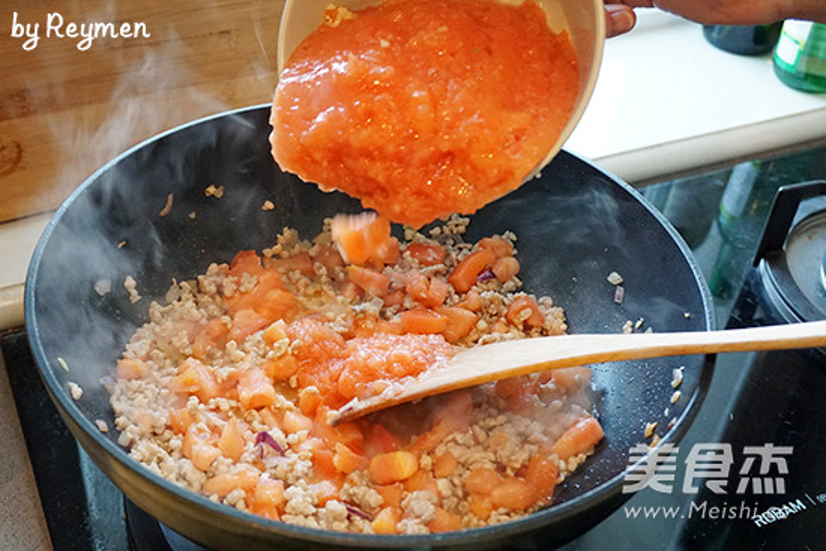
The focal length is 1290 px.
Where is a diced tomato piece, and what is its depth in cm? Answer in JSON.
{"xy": [364, 237], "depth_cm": 49.8}
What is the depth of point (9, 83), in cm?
52.3
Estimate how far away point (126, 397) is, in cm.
46.4
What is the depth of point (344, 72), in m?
0.423
